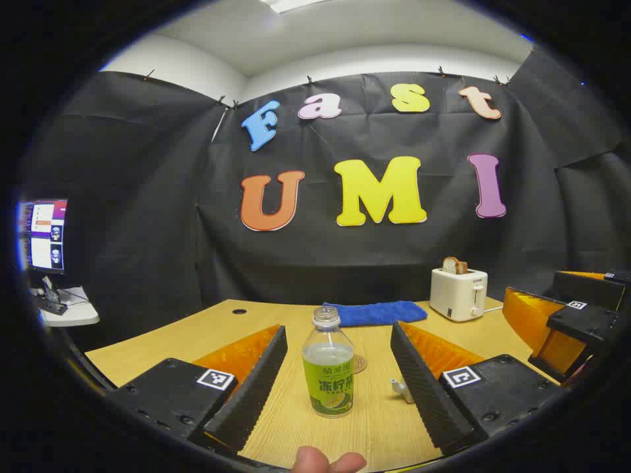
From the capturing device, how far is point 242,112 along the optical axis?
104.8cm

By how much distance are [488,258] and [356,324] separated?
0.575 metres

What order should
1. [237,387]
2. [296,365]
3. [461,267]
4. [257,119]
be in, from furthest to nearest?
1. [257,119]
2. [461,267]
3. [296,365]
4. [237,387]

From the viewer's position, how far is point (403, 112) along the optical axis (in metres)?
0.719

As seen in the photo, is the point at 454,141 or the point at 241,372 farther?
the point at 454,141

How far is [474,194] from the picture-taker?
0.607 meters

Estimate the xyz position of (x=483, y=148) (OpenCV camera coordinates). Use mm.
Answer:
(690, -432, 599)

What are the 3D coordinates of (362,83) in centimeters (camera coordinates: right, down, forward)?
(21.4, -90.7, 79.7)

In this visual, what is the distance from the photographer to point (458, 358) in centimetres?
7.6

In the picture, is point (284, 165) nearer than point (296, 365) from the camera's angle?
No

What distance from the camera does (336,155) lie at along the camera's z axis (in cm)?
79.0

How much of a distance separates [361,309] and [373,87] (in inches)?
44.62

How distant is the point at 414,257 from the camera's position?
650 millimetres

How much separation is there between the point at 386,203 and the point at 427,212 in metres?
0.153

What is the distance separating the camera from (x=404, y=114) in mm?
719

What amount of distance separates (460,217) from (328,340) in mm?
697

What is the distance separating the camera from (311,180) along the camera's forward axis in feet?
2.638
